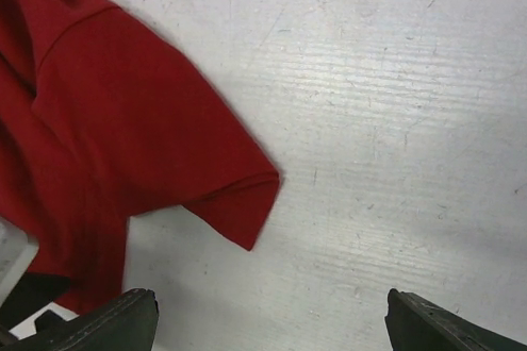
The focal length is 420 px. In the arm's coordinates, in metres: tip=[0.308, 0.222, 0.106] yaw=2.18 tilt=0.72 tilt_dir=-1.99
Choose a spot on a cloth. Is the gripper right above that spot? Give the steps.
Cloth: pixel (79, 123)
Going straight down, the gripper lands at: (341, 214)
Gap right in the picture: about -0.185 m
Gap up in the picture: about 0.047 m
Picture right, in the arm's axes = (cos(yaw), sin(yaw)) = (cos(2.18), sin(2.18)) = (-0.572, 0.820)
Picture up, in the arm's axes = (-sin(yaw), cos(yaw)) = (-0.820, -0.572)
Move = gap right * picture right + gap up * picture up = -0.185 * (-0.572, 0.820) + 0.047 * (-0.820, -0.572) = (0.067, -0.179) m
New position = tip + move = (0.308, 0.222) + (0.067, -0.179) = (0.375, 0.043) m
Length of the move = sqrt(0.067^2 + (-0.179)^2) = 0.191 m
Lined up (within 0.02 m)? 0.191 >= 0.02, so no
